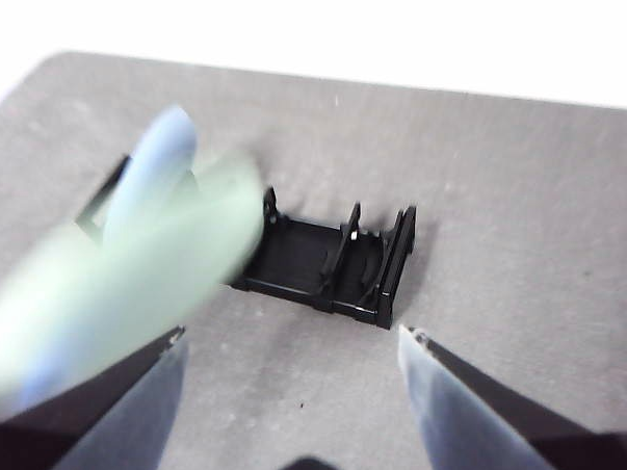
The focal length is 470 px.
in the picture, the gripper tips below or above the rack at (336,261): Below.
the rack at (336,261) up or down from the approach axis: Down.
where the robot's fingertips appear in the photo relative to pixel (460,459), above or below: Above.
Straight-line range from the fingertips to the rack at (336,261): 386 millimetres.
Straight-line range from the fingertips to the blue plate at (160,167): 425 millimetres.
